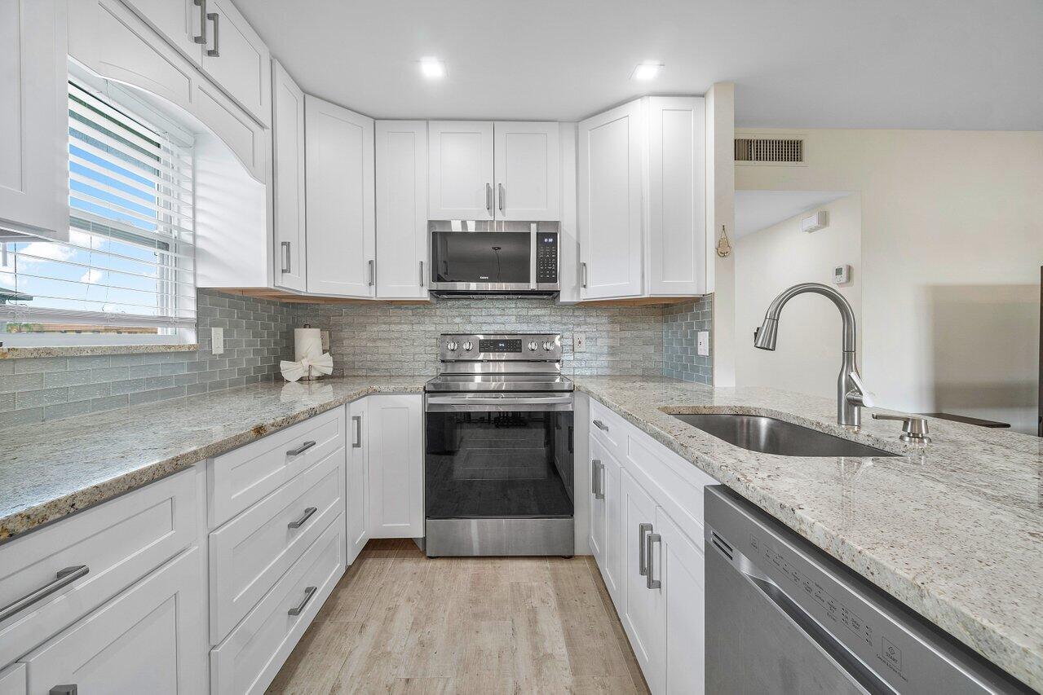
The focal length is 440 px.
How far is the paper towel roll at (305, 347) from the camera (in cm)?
247.3
